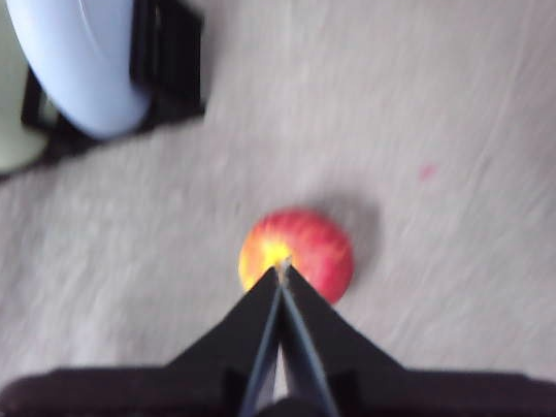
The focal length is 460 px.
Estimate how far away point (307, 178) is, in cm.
37.2
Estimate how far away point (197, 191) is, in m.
0.427
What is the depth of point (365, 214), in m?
0.341
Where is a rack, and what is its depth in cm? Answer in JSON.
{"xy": [167, 45], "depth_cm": 42.4}
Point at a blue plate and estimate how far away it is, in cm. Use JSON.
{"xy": [74, 35], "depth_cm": 32.0}
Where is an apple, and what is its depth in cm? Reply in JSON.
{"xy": [301, 250], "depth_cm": 28.7}
